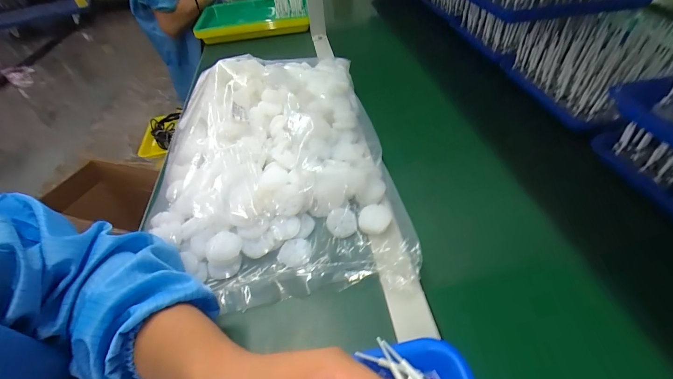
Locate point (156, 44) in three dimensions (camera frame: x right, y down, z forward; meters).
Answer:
(-0.545, -0.439, 0.957)

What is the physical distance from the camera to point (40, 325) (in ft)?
0.85

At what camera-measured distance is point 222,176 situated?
392 mm

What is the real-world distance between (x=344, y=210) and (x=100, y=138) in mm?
1662

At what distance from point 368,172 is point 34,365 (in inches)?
14.71

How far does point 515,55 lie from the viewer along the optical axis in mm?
633

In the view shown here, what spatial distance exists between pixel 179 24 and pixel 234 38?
20.3cm

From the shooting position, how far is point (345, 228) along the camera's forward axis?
0.40 m

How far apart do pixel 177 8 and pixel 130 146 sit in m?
0.89

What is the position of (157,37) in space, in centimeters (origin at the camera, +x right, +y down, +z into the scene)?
(-52.3, -44.7, 92.9)

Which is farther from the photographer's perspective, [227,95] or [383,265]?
[227,95]

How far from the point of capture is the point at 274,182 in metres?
0.41

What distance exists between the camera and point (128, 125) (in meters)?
1.54

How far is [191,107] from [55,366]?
370 millimetres

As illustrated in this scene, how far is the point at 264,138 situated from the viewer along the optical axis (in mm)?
446

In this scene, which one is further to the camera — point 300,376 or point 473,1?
point 473,1

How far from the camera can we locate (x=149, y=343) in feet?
0.79

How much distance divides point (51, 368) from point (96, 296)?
83 mm

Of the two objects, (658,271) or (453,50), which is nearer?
(658,271)

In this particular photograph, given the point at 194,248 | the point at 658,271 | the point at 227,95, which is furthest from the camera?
the point at 658,271

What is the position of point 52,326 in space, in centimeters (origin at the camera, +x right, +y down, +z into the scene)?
(-23.6, 11.4, 26.4)

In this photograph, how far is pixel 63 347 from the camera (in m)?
0.28

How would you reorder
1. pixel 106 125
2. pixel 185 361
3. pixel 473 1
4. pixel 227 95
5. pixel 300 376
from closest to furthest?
1. pixel 300 376
2. pixel 185 361
3. pixel 227 95
4. pixel 473 1
5. pixel 106 125
